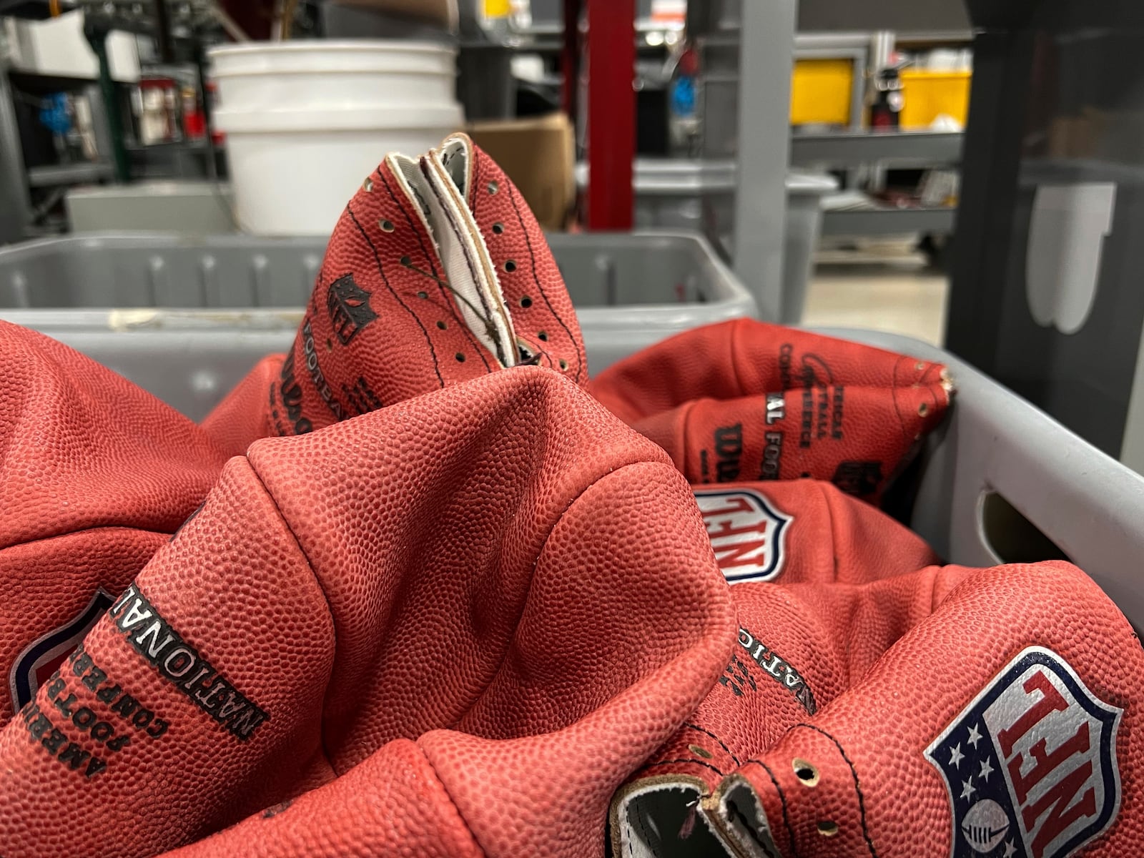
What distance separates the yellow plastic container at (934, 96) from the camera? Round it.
133 inches

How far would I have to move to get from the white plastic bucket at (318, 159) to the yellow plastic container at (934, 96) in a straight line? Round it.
111 inches

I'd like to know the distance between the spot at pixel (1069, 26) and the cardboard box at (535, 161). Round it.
28 inches

